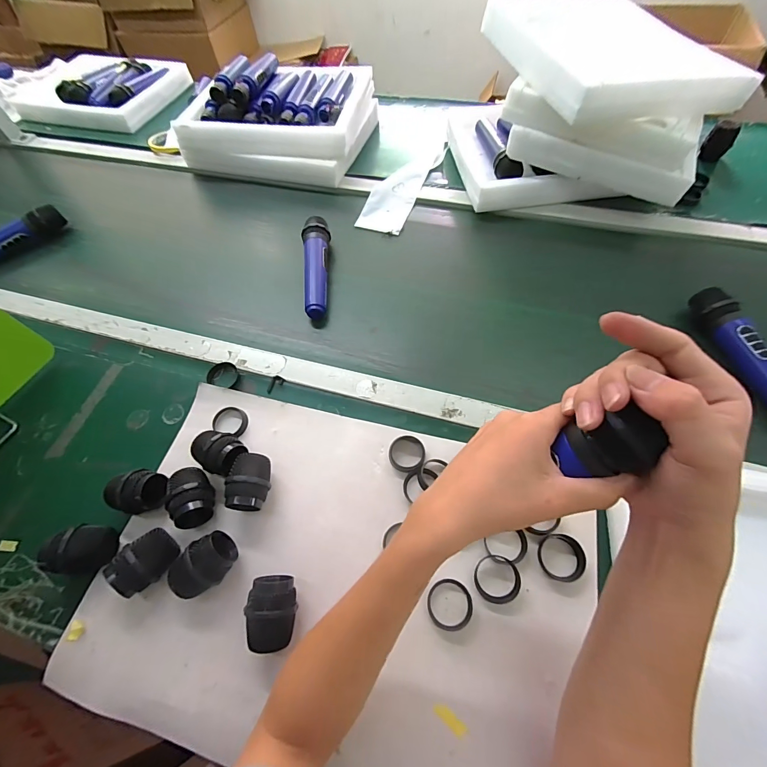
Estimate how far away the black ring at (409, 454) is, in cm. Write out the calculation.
Edge pixels: (406, 434), (406, 473)
Real span ~ 4.6 cm
Apparent span = 473 - 434 = 39 px
Focal length ~ 360 px
Distance from the camera = focal length * real span / apparent span = 360 * 4.6 / 39 = 42.5 cm
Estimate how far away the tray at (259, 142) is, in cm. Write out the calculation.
Edge pixels: (171, 124), (377, 124)
Real span ~ 44.3 cm
Apparent span = 377 - 171 = 206 px
Distance from the camera = focal length * real span / apparent span = 360 * 44.3 / 206 = 77.4 cm
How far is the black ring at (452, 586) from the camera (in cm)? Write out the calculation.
Edge pixels: (449, 578), (449, 631)
Real span ~ 5.3 cm
Apparent span = 631 - 578 = 53 px
Distance from the camera = focal length * real span / apparent span = 360 * 5.3 / 53 = 36.0 cm
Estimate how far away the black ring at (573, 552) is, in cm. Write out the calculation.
Edge pixels: (561, 533), (561, 583)
Real span ~ 5.0 cm
Apparent span = 583 - 533 = 50 px
Distance from the camera = focal length * real span / apparent span = 360 * 5.0 / 50 = 36.0 cm
